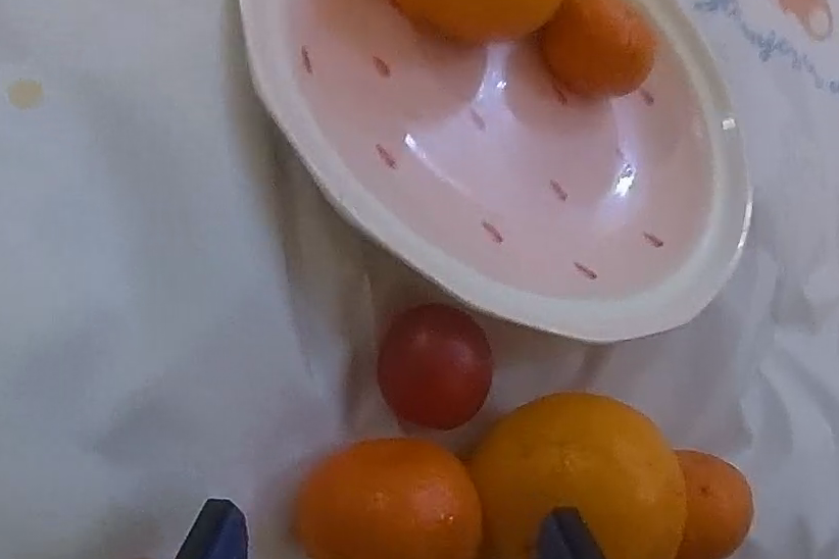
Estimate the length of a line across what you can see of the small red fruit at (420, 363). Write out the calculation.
Actual size ≈ 3.0 cm
Endpoints: (379, 355), (491, 377)
Size in the image = √((491 - 379)² + (377 - 355)²) = 114 px
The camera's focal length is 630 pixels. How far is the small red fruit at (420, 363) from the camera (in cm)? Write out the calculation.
Distance from the camera = focal length × actual size / size in the image = 630 × 3.0 / 114 = 16.6 cm
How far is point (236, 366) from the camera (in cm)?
14.9
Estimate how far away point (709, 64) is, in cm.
22.3
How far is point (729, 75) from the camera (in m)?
0.24
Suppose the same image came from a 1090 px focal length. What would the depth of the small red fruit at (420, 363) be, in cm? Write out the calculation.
Distance from the camera = focal length × actual size / size in the image = 1090 × 3.0 / 114 = 28.7 cm
